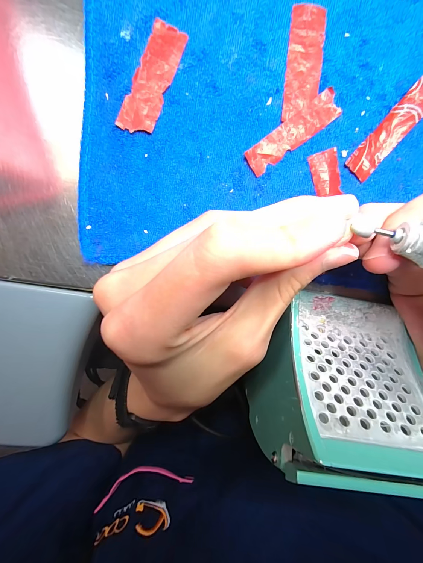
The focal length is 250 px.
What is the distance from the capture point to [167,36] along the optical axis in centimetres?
13.3

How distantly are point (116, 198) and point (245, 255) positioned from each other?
0.11m

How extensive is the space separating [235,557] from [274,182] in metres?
0.23

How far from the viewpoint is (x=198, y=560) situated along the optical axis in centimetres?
14.9

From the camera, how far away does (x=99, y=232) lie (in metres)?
0.15

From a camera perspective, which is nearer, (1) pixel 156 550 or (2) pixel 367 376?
(2) pixel 367 376

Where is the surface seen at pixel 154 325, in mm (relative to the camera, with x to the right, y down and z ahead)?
(-18, 14, 80)

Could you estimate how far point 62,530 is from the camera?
184mm

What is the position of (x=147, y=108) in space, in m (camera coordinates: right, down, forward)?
(-0.036, -0.097, 0.138)

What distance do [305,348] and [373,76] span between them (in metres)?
0.16

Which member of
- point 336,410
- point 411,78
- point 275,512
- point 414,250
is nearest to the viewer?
point 414,250

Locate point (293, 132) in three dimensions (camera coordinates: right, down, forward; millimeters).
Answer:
(47, -86, 142)

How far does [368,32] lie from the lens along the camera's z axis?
137 millimetres

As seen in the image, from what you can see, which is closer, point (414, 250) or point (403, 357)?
point (414, 250)

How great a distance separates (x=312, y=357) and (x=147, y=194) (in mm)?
135

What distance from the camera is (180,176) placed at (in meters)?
0.15

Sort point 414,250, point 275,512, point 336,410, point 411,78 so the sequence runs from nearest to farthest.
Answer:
point 414,250
point 336,410
point 411,78
point 275,512

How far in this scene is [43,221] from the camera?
150 millimetres

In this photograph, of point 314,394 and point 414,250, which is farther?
point 314,394

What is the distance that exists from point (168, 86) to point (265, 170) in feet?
0.23

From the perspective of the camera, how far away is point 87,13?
127 millimetres

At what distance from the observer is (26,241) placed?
0.498 ft

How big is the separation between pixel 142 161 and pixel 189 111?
39 millimetres
